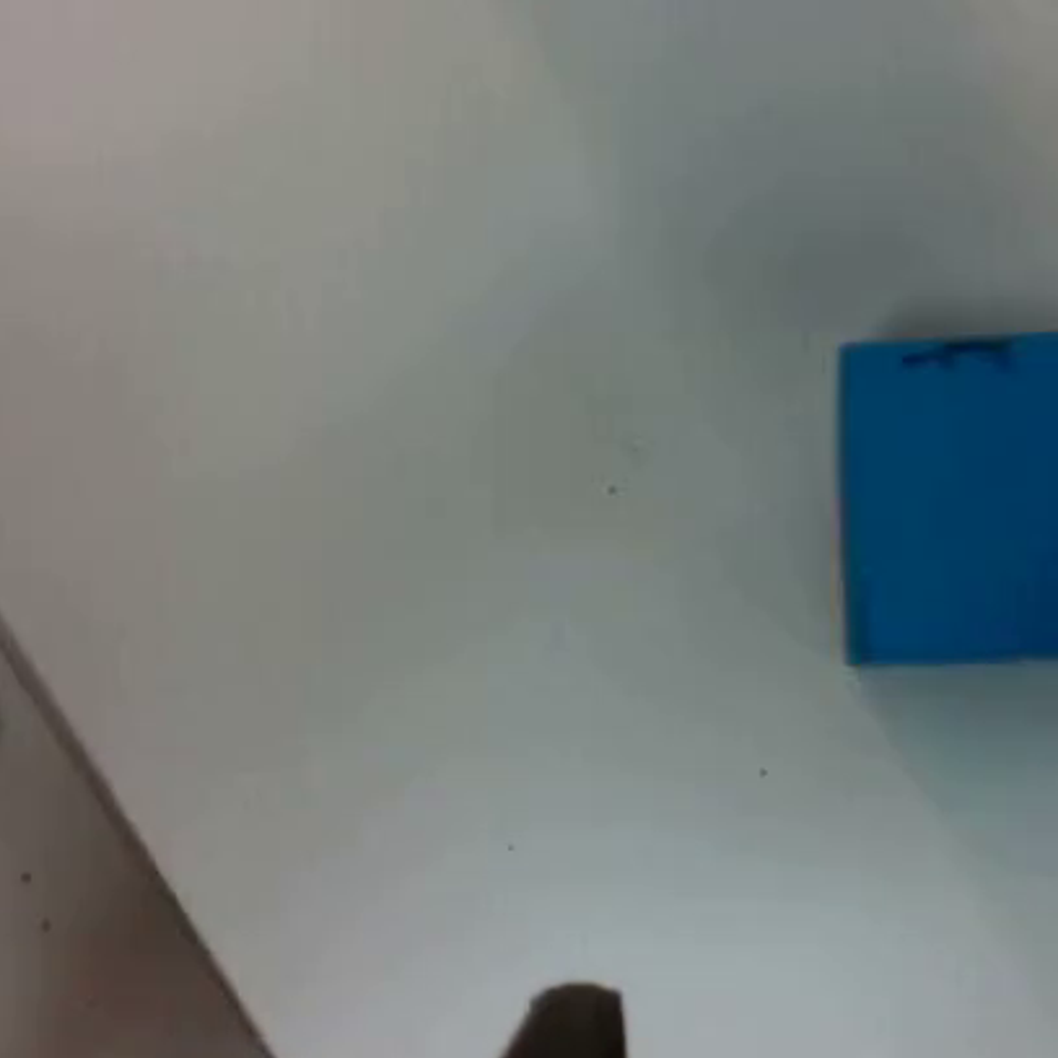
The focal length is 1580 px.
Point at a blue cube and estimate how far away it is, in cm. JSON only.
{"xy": [1010, 465], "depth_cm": 23.2}
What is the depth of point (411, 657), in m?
0.288
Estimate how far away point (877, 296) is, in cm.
28.4
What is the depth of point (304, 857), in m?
0.289
